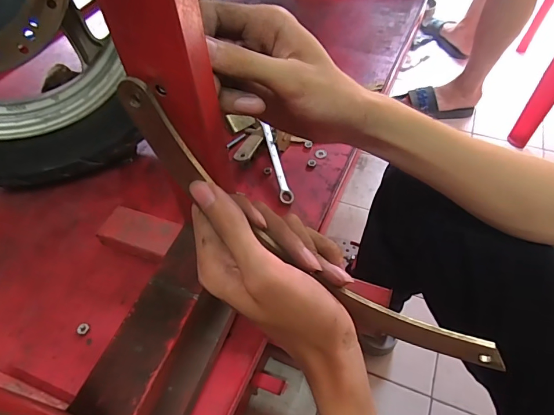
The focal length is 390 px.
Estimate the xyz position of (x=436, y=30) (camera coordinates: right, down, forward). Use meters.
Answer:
(0.651, -0.723, 1.570)

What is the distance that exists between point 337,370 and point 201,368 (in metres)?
0.15

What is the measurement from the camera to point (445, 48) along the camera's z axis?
152.1 centimetres

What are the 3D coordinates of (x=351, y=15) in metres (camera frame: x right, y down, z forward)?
(0.137, -0.352, 0.706)

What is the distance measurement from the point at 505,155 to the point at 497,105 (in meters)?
1.65

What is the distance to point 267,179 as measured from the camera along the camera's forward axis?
1.528 feet

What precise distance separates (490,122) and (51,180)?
185.8 cm

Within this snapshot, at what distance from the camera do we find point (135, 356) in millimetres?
233

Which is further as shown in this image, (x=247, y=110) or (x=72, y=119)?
(x=72, y=119)

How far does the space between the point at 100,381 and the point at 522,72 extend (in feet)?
6.04

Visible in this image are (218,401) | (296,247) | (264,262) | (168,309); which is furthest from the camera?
(218,401)

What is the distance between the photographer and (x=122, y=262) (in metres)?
0.40

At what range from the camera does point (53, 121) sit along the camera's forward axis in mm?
417

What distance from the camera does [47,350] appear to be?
1.153 feet

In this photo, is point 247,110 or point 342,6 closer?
point 247,110

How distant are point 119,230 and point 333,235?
68.8cm

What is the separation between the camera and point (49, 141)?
41.9 centimetres

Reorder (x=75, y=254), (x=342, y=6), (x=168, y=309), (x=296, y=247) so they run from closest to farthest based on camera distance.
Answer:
(x=296, y=247), (x=168, y=309), (x=75, y=254), (x=342, y=6)

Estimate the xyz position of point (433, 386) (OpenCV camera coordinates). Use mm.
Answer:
(315, 360, 773)

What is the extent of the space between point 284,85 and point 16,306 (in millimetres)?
350

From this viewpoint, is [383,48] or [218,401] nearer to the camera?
[218,401]

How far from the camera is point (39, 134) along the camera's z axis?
415 mm

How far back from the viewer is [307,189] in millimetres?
455
